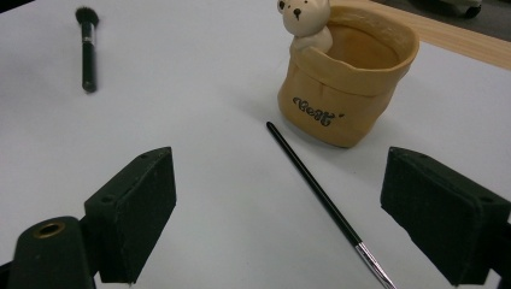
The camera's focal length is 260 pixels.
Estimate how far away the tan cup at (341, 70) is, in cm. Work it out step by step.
Actual size ≈ 6.3 cm
Edges: (305, 49), (389, 98)
Size in pixels = √((389 − 305)² + (98 − 49)²) = 97 px
Depth = focal length × actual size / size in pixels = 260 × 6.3 / 97 = 16.9 cm
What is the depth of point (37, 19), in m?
0.34
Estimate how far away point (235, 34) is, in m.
0.31
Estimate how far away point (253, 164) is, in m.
0.20
